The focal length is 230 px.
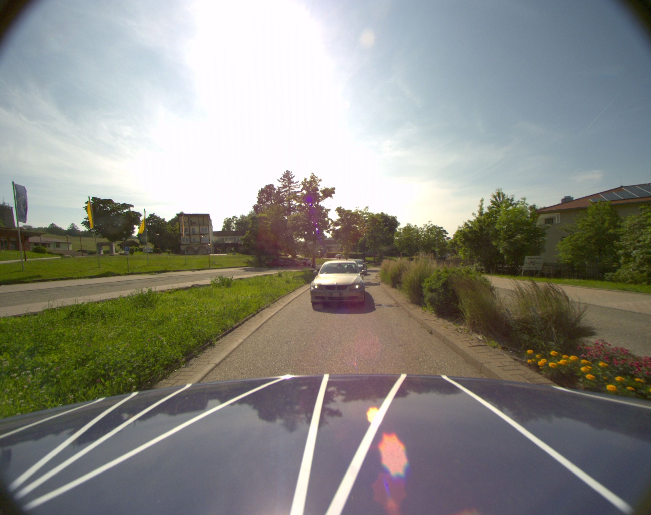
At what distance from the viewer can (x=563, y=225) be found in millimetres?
29344

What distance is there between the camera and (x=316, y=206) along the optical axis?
19.5m

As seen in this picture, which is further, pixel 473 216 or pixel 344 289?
pixel 473 216

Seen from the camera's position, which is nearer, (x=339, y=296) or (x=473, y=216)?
(x=339, y=296)

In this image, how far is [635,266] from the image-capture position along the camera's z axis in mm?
8754

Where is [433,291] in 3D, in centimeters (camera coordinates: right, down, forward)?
(253, 74, 540)

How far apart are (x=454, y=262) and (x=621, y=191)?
29.0m

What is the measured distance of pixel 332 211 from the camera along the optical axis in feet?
79.4

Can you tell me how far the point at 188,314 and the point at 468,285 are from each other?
21.7 ft

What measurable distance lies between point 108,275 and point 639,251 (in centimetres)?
3510

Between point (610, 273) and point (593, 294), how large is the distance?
485 cm

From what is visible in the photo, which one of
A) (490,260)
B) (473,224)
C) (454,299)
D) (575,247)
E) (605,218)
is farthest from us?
(575,247)

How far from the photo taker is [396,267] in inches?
401

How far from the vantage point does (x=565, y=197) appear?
39577mm

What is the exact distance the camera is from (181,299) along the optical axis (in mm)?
7142

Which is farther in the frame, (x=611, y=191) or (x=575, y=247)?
(x=611, y=191)

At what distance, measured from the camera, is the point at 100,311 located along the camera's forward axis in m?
5.48

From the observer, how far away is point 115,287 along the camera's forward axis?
14.5 m

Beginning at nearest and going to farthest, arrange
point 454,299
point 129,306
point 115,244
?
point 454,299 → point 129,306 → point 115,244

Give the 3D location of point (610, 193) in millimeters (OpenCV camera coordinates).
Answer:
(37995, -8878, 30572)

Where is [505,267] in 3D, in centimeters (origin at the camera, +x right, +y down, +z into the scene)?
(1240, 52, 1584)

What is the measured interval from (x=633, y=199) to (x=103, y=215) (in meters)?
109

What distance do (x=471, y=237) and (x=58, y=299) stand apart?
79.6ft
